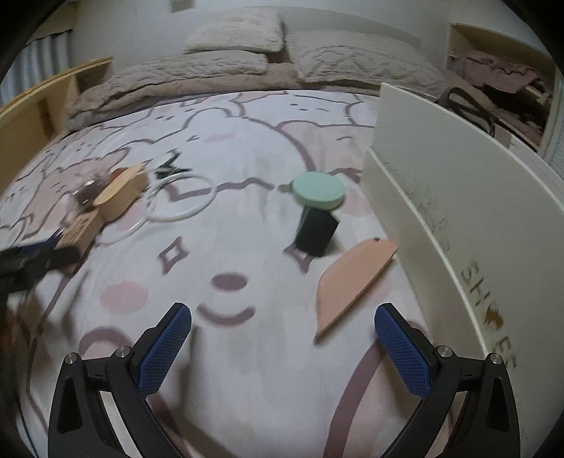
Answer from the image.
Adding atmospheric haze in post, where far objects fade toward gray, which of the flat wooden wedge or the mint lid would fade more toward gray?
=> the mint lid
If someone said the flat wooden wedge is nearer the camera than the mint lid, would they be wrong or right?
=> right
